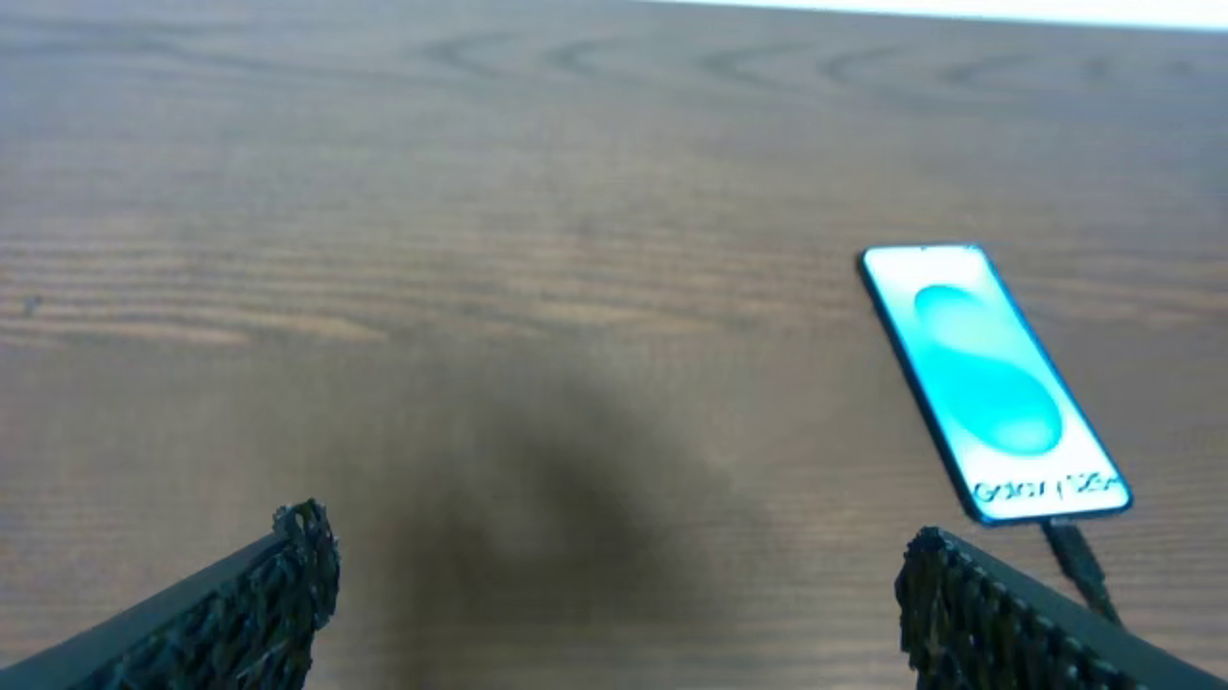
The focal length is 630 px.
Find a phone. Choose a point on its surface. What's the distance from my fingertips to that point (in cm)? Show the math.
Where the fingertips would meet: at (612, 566), depth ≈ 9.5 cm
Phone: at (1025, 457), depth ≈ 27.2 cm
Ahead = object depth - fingertip depth = 27.2 - 9.5 = 17.7 cm
Right of the fingertips ≈ 18.0 cm
Down from the fingertips ≈ 1.6 cm
Total distance = √(ahead² + right² + down²) = √(17.7² + 18.0² + 1.6²) = 25.3 cm
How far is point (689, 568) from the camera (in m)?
0.24
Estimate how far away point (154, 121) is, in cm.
36.3
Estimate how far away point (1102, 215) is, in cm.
40.0
